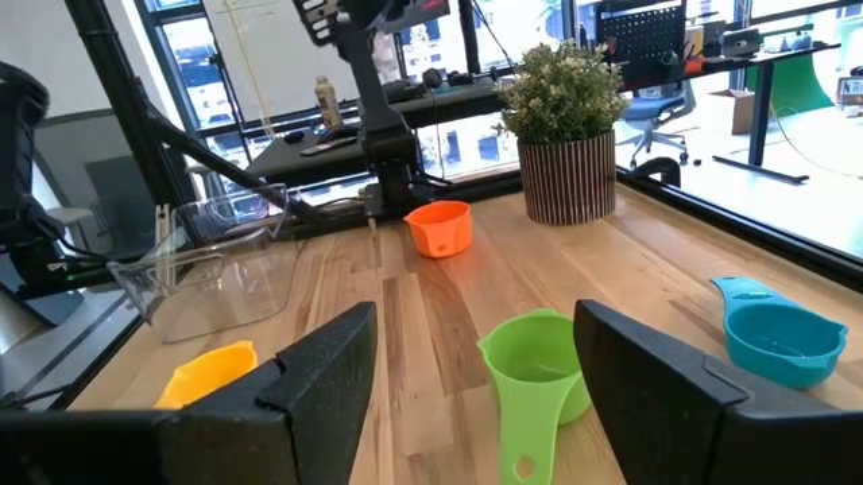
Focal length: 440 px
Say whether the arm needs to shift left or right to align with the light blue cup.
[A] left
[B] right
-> [B] right
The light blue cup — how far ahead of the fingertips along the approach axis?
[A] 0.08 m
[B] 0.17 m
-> [B] 0.17 m
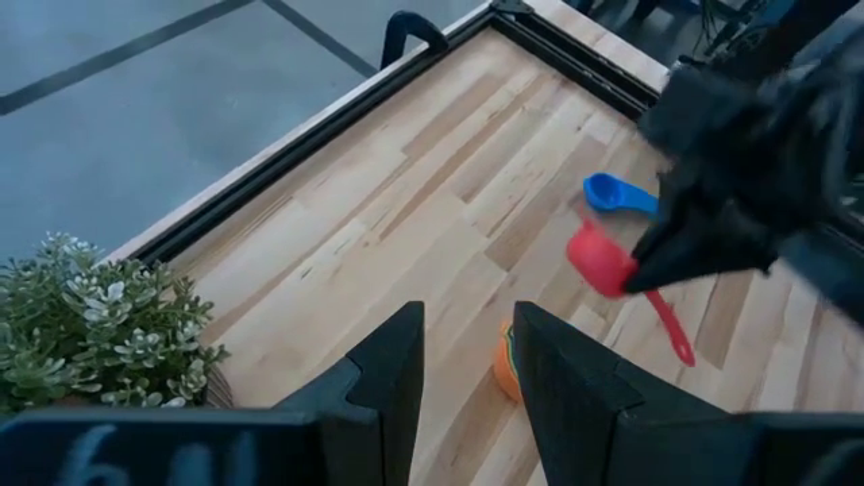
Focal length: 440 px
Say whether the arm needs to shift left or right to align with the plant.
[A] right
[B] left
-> [B] left
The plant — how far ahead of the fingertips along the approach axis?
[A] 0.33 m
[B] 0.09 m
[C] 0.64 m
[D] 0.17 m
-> [B] 0.09 m
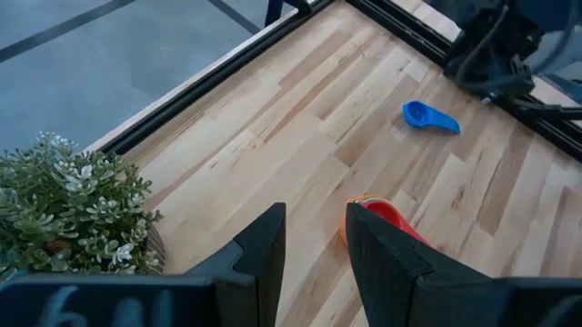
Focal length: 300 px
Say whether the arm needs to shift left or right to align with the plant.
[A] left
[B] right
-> [A] left
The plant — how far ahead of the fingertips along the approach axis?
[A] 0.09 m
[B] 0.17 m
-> [A] 0.09 m
